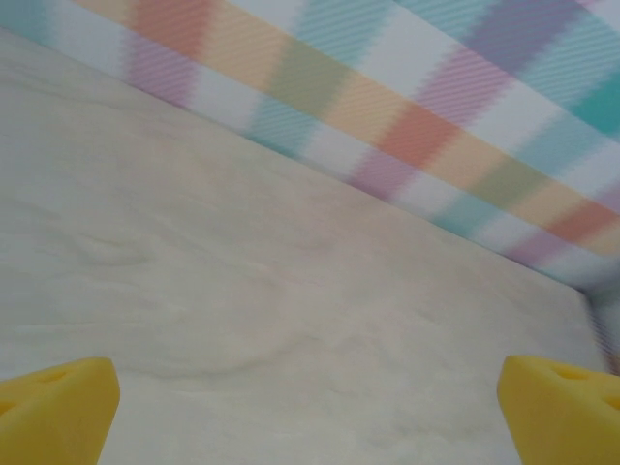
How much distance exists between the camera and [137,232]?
16.14 inches

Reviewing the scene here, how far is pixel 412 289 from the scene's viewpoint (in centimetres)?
55.4

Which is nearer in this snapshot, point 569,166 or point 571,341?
point 569,166

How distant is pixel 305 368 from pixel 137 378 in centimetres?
17.1

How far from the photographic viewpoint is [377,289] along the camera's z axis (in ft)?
1.716

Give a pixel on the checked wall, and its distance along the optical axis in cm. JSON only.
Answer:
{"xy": [387, 107], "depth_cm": 50.2}

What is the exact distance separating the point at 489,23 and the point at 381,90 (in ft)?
0.445

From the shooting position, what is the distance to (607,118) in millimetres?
482

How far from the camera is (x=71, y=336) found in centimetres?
33.3

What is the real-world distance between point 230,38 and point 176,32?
0.211 feet

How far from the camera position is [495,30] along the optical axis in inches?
16.25

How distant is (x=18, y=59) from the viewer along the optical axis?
1.489ft

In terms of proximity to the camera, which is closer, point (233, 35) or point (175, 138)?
point (233, 35)

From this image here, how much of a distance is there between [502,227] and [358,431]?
1.475 feet

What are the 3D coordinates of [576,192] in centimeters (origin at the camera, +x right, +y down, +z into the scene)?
(42.4, -6.5, 58.6)

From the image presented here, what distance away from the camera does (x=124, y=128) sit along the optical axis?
472mm

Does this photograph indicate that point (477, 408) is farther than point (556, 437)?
Yes

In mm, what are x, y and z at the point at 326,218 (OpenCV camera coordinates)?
(32, -22, 550)
